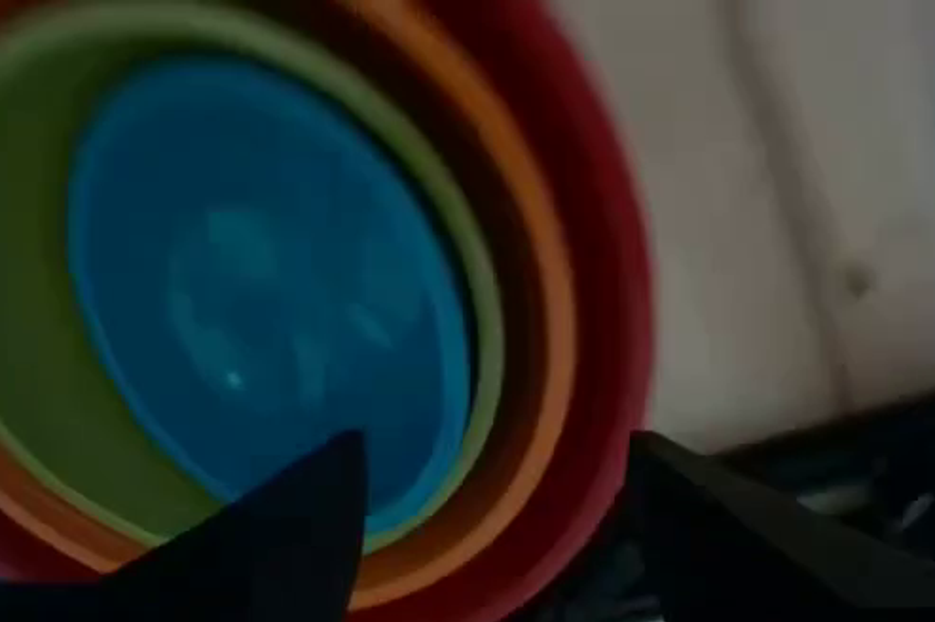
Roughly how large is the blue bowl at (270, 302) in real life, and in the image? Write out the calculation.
True size: about 16.8 cm
Edges: (147, 67), (391, 528)
Apparent size = sqrt((391 - 147)^2 + (528 - 67)^2) = 522 px
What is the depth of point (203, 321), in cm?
23.1
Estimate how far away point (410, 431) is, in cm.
21.3
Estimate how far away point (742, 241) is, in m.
0.243
